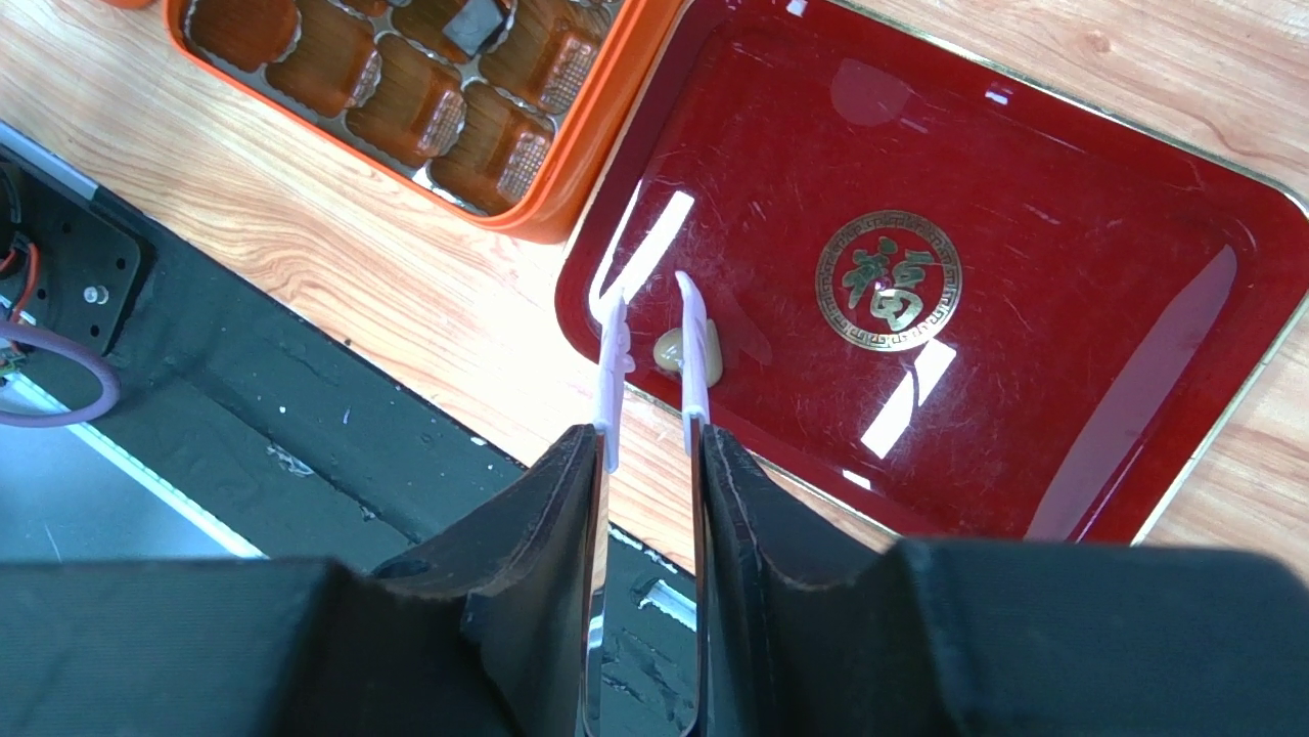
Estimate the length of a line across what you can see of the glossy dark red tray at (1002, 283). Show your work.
Actual span ≈ 24.2 cm
Edge pixels: (611, 160), (1225, 416)
Span in the image = √((1225 − 611)² + (416 − 160)²) = 665 px
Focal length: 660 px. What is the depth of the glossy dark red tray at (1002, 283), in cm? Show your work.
Depth = focal length × actual span ÷ span in the image = 660 × 24.2 ÷ 665 = 24.0 cm
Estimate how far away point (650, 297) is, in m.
0.284
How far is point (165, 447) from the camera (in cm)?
34.7
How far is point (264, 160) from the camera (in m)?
0.328
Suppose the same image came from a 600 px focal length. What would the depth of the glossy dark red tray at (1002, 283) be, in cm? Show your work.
Depth = focal length × actual span ÷ span in the image = 600 × 24.2 ÷ 665 = 21.8 cm
